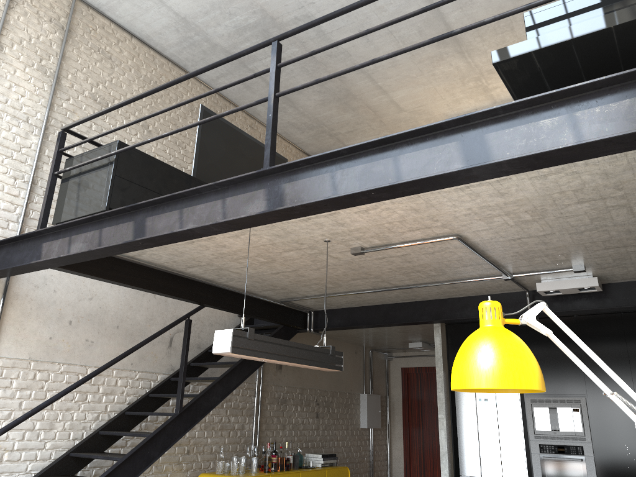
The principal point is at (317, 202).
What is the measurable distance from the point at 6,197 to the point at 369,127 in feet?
16.0

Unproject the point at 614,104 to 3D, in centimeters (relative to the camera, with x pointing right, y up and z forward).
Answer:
(106, 35, 197)

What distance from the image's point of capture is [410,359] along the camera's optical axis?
974 centimetres

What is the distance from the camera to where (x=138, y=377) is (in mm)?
5428

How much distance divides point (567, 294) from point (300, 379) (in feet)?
13.3

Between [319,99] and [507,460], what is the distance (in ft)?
15.7

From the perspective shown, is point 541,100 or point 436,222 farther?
point 436,222

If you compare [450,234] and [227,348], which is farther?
[450,234]

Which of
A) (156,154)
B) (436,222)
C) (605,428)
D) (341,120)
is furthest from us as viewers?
(341,120)

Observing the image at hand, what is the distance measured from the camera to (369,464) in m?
8.75

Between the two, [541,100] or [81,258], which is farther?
[81,258]

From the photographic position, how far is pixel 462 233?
11.7 ft

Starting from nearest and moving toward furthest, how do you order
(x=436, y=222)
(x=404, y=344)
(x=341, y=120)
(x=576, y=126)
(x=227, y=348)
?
(x=576, y=126) → (x=227, y=348) → (x=436, y=222) → (x=341, y=120) → (x=404, y=344)

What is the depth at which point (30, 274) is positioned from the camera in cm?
470

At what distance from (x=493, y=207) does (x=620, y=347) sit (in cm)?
343

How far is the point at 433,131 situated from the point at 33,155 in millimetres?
3996

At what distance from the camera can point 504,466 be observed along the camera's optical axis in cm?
571

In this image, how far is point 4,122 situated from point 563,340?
5810mm

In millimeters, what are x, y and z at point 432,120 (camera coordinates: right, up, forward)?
(1619, 1167, 7764)

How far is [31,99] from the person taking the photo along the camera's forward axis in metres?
5.01

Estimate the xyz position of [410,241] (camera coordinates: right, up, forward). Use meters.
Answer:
(0.63, -0.26, 3.74)

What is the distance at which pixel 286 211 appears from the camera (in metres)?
2.63

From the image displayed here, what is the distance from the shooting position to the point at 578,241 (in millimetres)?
3657
